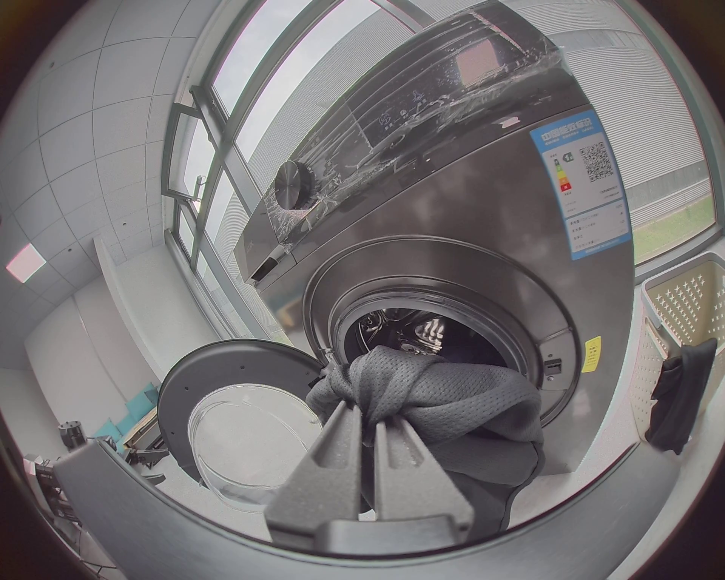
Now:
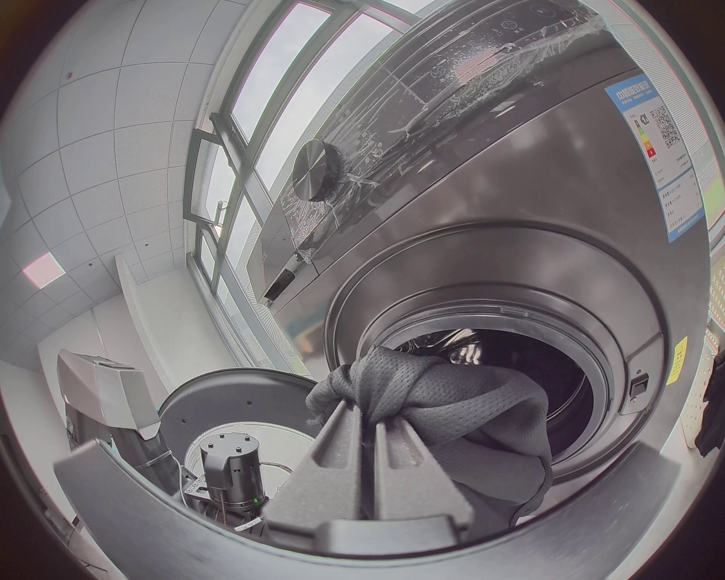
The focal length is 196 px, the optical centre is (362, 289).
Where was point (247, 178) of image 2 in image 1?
[227, 153]
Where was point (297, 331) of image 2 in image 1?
[278, 305]
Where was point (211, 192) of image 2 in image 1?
[189, 165]
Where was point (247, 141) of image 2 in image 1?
[228, 114]
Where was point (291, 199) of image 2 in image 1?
[273, 202]
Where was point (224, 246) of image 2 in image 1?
[204, 221]
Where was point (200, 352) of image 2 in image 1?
[182, 329]
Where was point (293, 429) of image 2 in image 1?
[280, 389]
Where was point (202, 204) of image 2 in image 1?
[180, 178]
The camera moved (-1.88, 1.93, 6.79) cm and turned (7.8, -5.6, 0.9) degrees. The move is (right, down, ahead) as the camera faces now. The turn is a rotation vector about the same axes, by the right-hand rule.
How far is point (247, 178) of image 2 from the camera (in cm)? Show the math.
Match in image 1: (227, 153)
Lens distortion: too large to triangulate
Depth ≈ 135.7 cm
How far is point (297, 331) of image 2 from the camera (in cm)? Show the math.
Match in image 1: (278, 305)
Lens distortion: small
With the camera's turn undone = (278, 305) rotated by (-7.8, 5.6, -0.9) degrees = (299, 332)
Parallax in x = 299 - 297 = 2 px, too small to triangulate
Depth ≈ 33.4 cm
